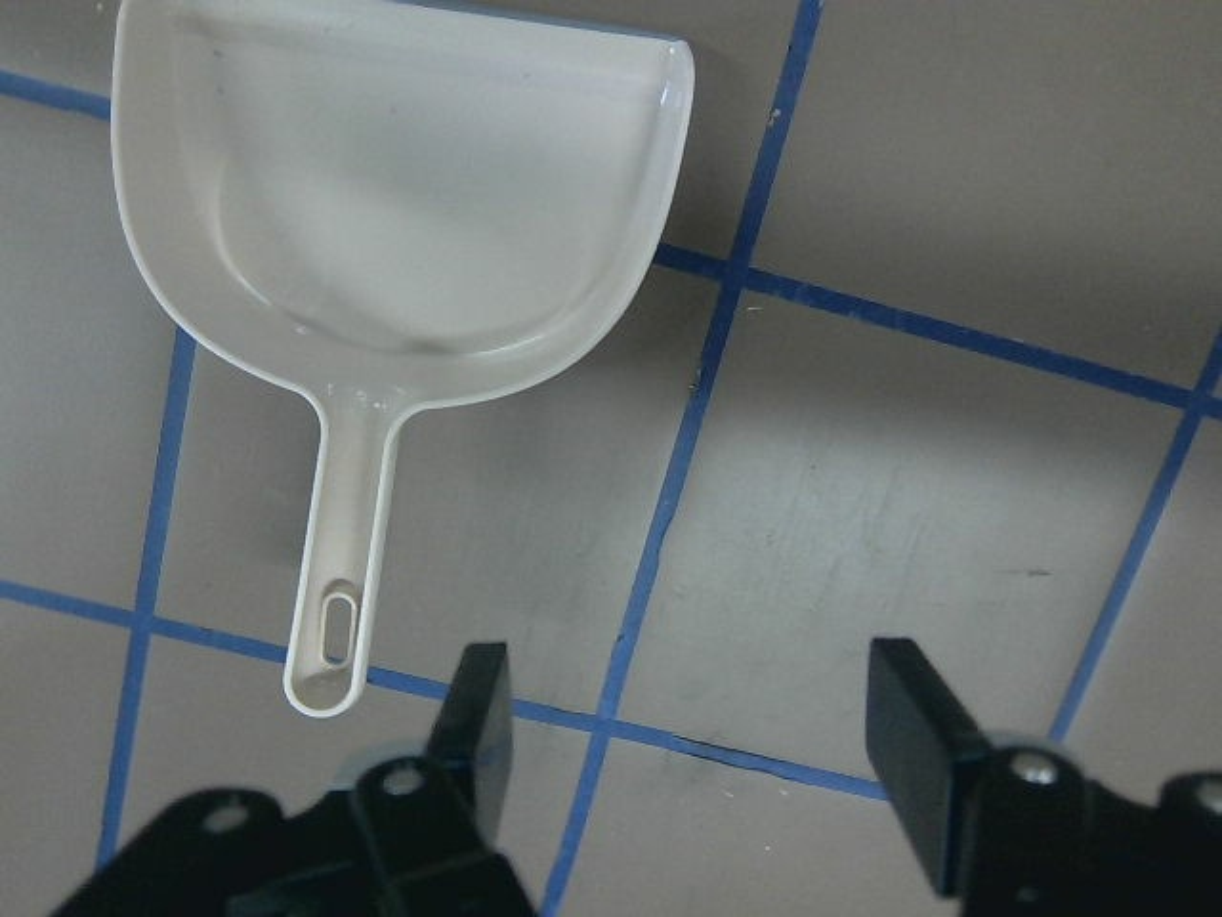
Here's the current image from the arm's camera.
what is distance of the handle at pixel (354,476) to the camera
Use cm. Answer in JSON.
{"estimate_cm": 36.1}
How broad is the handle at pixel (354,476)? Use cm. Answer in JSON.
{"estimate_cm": 2.9}
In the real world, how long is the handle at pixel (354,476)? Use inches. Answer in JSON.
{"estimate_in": 5.0}
